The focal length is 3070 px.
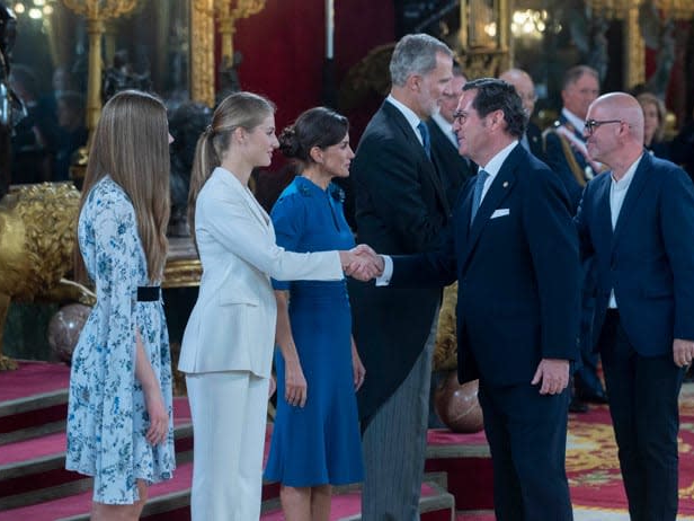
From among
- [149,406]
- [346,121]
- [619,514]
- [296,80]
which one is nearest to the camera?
[149,406]

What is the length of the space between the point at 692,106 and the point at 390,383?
49.3ft

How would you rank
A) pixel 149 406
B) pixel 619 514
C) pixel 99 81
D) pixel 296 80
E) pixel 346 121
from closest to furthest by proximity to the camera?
pixel 149 406, pixel 346 121, pixel 619 514, pixel 99 81, pixel 296 80

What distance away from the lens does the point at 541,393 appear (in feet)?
29.0

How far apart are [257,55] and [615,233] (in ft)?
38.6

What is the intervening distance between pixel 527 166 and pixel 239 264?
94 centimetres

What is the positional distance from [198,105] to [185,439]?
556 centimetres

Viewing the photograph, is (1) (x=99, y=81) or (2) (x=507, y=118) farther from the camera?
(1) (x=99, y=81)

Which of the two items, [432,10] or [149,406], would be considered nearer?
[149,406]

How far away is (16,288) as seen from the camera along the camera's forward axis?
1336 cm

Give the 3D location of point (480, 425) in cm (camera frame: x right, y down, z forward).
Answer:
(57, 70, 1309)

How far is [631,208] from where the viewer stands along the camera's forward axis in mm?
9917

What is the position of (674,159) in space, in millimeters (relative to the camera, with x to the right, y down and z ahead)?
(2002, -617, 18770)

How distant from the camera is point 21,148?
55.7 feet

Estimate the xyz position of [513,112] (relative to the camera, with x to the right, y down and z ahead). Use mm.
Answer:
(492, -439, 9083)

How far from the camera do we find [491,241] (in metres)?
8.98

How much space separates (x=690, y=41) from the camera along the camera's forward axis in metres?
25.0

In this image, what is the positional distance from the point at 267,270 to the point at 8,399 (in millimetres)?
3455

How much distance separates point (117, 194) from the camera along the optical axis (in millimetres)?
8105

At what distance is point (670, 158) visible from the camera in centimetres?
1866

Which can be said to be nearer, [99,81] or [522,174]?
[522,174]

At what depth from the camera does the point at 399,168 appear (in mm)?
9882

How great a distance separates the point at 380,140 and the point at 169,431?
1856 millimetres
